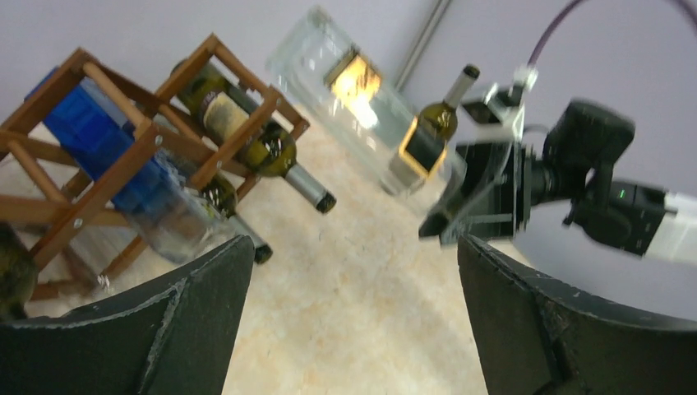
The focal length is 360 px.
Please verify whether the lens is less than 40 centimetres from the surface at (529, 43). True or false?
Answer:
False
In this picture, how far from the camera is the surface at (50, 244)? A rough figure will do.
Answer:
31 centimetres
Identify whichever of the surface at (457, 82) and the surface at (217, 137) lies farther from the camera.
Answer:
The surface at (457, 82)
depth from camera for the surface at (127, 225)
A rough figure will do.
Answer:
39 centimetres
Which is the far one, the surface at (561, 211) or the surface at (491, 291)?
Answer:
The surface at (561, 211)
